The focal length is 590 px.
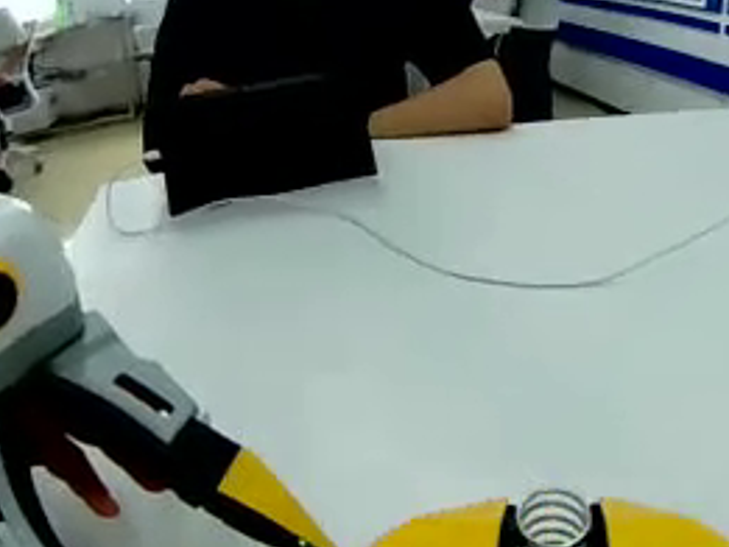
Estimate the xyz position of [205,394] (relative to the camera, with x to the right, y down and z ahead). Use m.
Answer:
(-0.098, 0.071, 0.341)

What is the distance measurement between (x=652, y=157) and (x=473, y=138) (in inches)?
8.78

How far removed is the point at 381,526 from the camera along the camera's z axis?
249mm

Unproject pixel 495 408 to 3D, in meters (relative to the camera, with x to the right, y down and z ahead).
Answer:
(0.068, 0.073, 0.305)

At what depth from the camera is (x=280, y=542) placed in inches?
7.38

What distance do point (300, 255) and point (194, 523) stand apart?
0.26 m

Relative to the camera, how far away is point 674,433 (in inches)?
10.39

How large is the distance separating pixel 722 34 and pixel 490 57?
2372 mm

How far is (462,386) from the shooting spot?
0.32 m

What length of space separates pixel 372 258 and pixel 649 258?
0.22m

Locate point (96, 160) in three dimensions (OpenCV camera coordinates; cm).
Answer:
(-177.5, -65.5, 348.1)

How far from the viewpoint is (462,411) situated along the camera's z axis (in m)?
0.31

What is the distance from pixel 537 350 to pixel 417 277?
0.12 meters

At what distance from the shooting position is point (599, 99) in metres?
3.62

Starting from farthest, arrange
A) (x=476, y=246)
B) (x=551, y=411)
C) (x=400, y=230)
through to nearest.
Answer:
(x=400, y=230), (x=476, y=246), (x=551, y=411)

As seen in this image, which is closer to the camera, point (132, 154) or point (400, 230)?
point (400, 230)

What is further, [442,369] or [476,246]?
[476,246]

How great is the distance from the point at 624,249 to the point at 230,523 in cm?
37.0

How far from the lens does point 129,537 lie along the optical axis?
0.823 feet

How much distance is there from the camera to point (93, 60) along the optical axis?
404.0cm

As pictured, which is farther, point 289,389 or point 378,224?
point 378,224

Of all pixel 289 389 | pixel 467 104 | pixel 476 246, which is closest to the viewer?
pixel 289 389

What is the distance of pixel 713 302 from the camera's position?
0.36 meters
